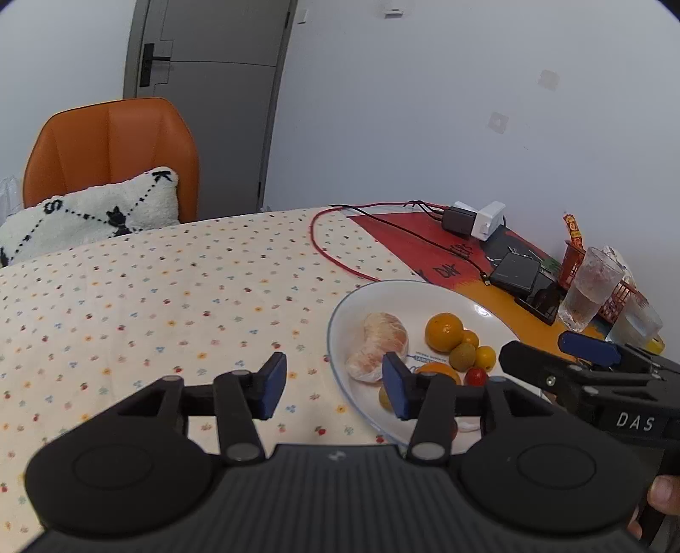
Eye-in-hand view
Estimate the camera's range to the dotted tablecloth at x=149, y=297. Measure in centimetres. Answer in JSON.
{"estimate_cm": 28.6}

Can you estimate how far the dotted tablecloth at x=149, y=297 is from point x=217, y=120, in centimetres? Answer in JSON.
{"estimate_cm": 158.2}

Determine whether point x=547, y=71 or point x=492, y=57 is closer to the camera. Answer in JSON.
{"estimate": "point x=547, y=71"}

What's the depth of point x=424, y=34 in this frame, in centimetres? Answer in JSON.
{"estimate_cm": 77.1}

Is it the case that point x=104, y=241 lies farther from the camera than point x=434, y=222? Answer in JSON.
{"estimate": false}

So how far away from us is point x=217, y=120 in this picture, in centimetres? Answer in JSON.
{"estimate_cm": 148.9}

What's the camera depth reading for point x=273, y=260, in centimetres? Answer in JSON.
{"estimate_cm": 38.6}

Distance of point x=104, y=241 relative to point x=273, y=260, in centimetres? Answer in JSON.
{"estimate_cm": 24.4}

